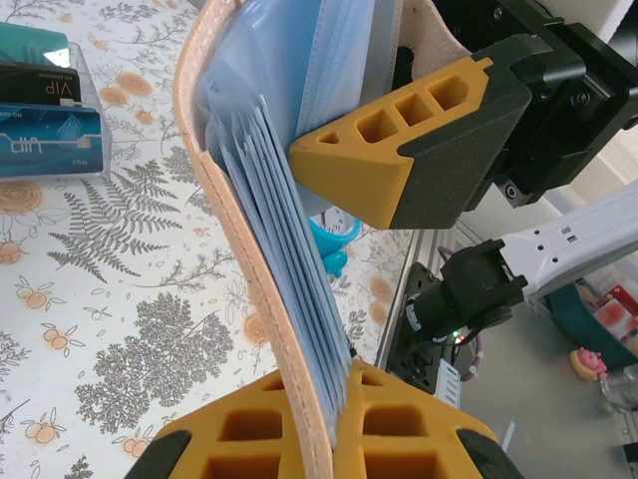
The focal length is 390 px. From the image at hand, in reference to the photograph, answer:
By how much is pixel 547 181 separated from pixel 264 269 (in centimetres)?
12.2

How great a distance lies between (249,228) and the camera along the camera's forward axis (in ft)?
0.203

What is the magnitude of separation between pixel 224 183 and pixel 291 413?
0.134 ft

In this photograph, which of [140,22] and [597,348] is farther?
[597,348]

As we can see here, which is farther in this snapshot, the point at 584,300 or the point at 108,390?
the point at 584,300

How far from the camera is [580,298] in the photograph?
28.51 inches

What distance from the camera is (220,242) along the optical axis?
41.7 centimetres

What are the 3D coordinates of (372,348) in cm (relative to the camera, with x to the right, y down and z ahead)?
(6.7, 12.7, 45.7)

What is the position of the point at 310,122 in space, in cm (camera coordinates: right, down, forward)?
(-0.1, -3.6, 12.0)

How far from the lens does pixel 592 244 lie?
0.384 m

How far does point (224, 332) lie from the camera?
14.25 inches

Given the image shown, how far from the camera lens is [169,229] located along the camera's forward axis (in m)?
0.391

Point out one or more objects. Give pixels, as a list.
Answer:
- clear case [45,125]
- tan cover [214,200]

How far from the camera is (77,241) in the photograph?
0.331 m

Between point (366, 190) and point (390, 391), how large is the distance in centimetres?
6.3

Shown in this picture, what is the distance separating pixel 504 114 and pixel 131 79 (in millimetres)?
491

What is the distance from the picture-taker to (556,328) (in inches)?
29.81

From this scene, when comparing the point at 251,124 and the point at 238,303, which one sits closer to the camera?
the point at 251,124
